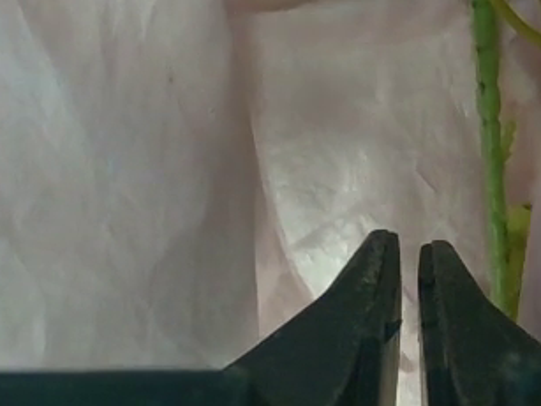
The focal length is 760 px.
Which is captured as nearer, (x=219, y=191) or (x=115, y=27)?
(x=115, y=27)

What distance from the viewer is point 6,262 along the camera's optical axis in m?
0.171

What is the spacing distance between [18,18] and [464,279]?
0.101 metres

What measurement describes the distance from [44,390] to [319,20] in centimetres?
14.7

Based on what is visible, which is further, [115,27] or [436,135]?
[436,135]

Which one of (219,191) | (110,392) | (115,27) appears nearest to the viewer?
(110,392)

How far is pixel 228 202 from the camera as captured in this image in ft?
0.607

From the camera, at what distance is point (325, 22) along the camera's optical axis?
173 mm

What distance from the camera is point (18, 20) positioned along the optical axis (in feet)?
0.514

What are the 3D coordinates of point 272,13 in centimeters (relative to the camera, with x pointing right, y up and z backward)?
(0.1, 4.2, -17.0)

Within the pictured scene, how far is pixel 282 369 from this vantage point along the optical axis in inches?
3.24

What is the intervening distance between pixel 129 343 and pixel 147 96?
0.061 m

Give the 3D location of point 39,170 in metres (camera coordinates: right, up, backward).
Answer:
(-0.045, 0.007, -0.164)

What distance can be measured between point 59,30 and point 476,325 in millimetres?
106

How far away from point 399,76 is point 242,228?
0.053 m

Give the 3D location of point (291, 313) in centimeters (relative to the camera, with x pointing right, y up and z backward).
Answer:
(0.6, -2.8, -20.1)

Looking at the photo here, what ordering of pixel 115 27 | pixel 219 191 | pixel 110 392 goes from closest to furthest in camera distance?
pixel 110 392, pixel 115 27, pixel 219 191

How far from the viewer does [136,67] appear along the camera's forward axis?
16.5 centimetres

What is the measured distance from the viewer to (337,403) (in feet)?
0.219

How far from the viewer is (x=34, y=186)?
165 mm

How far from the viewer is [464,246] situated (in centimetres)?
19.9

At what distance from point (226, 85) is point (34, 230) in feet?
0.163
